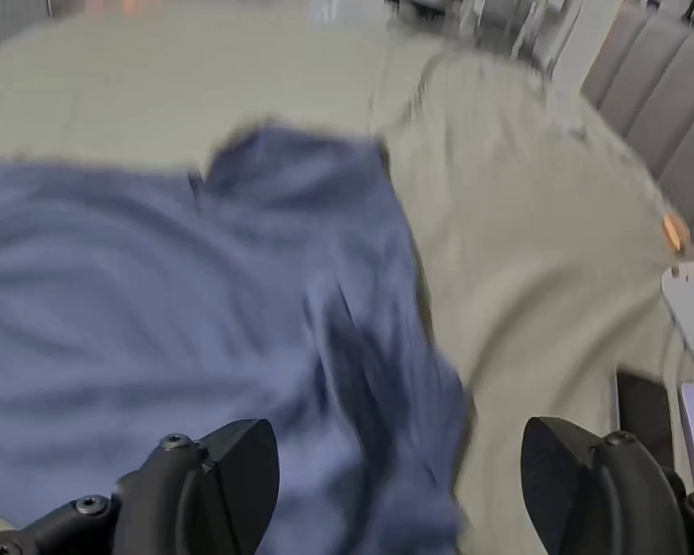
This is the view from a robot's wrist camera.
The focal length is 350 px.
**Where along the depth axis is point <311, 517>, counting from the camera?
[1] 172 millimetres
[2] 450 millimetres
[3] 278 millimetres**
1

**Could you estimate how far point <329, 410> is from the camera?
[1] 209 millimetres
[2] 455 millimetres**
1

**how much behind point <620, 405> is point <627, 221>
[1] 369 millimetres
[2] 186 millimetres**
2

